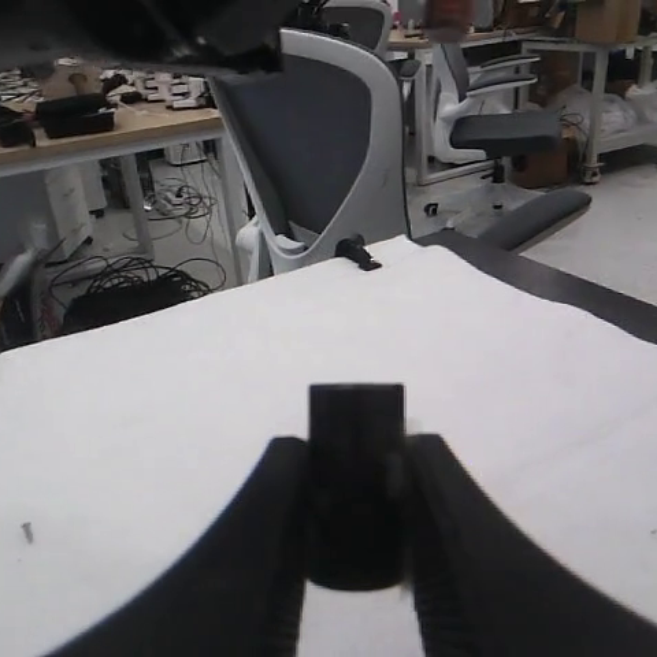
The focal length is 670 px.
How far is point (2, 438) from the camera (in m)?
0.513
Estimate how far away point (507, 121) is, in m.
2.854
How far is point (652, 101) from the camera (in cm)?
351.9
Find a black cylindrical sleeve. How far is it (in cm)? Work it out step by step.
Pixel: (355, 418)
Edge pixels: (357, 383), (357, 590)
Apparent size = 590 - 383 = 207 px
Physical size ≈ 3.3 cm
Depth = focal length * physical size / apparent size = 670 * 3.3 / 207 = 10.7 cm
